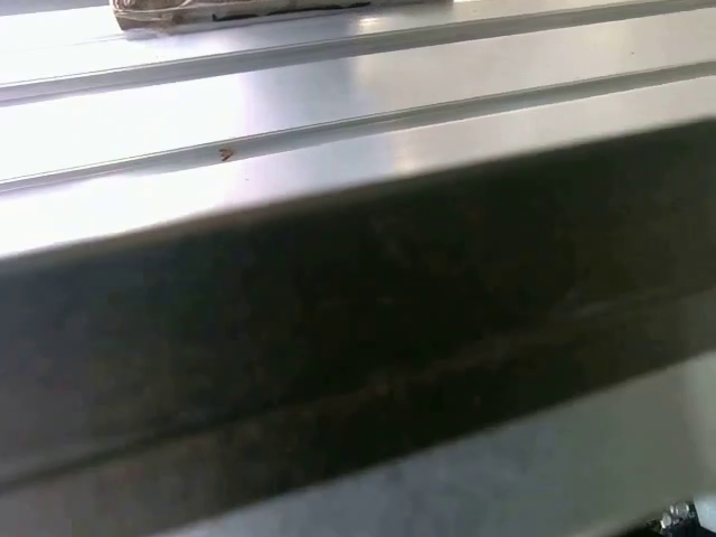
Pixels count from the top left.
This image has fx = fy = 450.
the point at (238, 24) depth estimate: 7.8 inches.
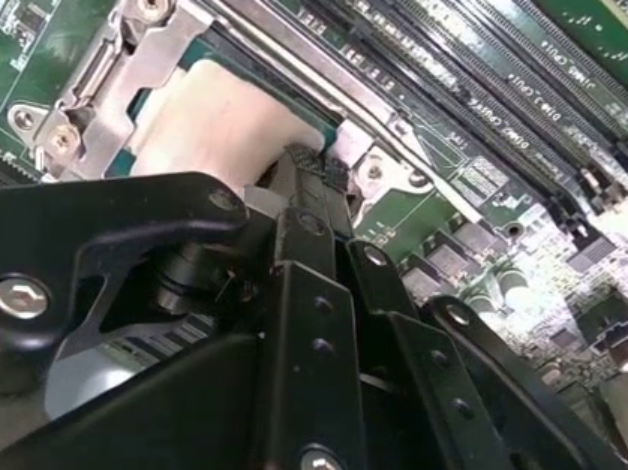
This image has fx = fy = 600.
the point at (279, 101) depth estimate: 5.8 inches.
